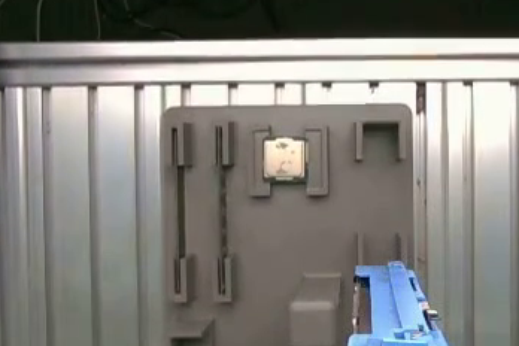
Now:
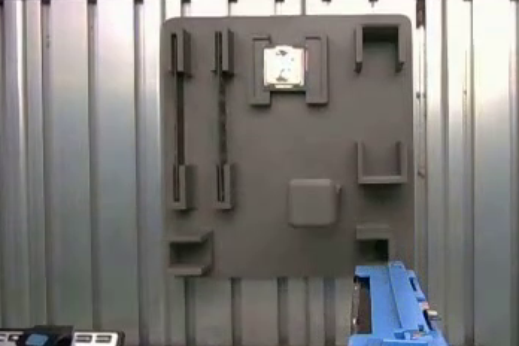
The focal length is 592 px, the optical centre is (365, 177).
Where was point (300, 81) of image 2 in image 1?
[300, 173]
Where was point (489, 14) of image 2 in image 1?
[490, 101]
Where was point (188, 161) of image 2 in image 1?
[189, 253]
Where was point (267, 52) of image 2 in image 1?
[268, 144]
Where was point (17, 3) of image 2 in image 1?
[17, 91]
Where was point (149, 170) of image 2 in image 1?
[150, 258]
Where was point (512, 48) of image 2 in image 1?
[512, 135]
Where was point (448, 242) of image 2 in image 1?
[448, 328]
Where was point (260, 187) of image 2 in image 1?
[260, 276]
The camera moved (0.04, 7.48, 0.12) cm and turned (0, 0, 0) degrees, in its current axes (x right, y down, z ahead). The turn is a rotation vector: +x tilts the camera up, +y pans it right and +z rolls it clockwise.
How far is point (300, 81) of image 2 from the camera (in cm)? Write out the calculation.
Match in image 1: (300, 173)
Lens distortion: small
Corrected for the turn = (300, 173) rotated by (0, 0, 0) degrees = (300, 173)
Parallax in y = 173 - 81 = 92 px
Pixels from centre = 173 - 177 = -4 px
Depth = (focal length * move down - pixels from centre * move ahead) / parallax = (592 * 7.48 - (-4) * 0.12) / 92 = (4428.16 - (-0.48)) / 92 = 4428.64 / 92 = 48.1 cm
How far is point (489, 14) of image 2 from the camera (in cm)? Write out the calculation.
Match in image 1: (490, 101)
Lens distortion: small
Corrected for the turn = (490, 101) rotated by (0, 0, 0) degrees = (490, 101)
Parallax in y = 101 - 14 = 87 px
Pixels from centre = 101 - 177 = -76 px
Depth = (focal length * move down - pixels from centre * move ahead) / parallax = (592 * 7.48 - (-76) * 0.12) / 87 = (4428.16 - (-9.12)) / 87 = 4437.28 / 87 = 51.0 cm
